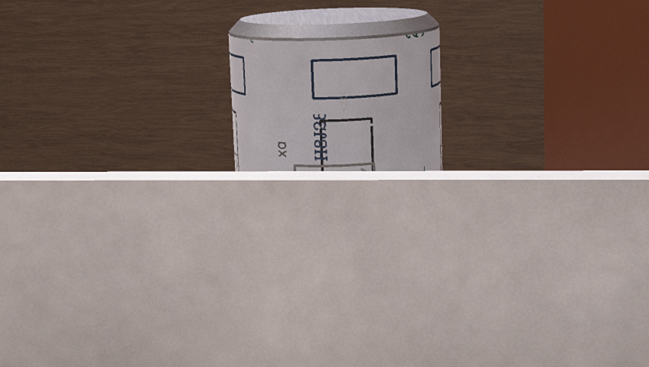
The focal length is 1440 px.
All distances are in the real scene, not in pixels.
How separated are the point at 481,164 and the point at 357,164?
9.456ft

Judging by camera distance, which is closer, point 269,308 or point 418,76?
point 269,308

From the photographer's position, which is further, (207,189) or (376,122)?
(376,122)

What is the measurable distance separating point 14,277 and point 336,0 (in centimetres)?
297.0

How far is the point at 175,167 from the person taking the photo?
3.540 metres

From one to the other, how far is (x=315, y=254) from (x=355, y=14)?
0.133 meters

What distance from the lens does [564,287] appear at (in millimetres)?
392

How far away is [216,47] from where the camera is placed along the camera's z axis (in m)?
3.450

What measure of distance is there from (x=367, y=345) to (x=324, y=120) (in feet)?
0.326

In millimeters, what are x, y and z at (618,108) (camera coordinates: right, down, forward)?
(328, -83, 1607)

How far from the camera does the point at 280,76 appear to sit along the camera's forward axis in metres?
0.480

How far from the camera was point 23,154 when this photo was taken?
3.639 m

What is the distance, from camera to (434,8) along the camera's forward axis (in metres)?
3.296

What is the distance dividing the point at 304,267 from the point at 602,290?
0.082 meters

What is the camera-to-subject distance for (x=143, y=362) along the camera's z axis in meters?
0.418

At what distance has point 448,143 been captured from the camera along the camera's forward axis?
10.995 feet

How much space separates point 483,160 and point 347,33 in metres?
2.888

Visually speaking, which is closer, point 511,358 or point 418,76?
point 511,358

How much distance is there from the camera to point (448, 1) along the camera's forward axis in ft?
10.779

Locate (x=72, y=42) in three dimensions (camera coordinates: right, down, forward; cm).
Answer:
(-61.9, -34.7, 354.4)

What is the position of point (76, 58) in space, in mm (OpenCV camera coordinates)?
(-611, -308, 3550)
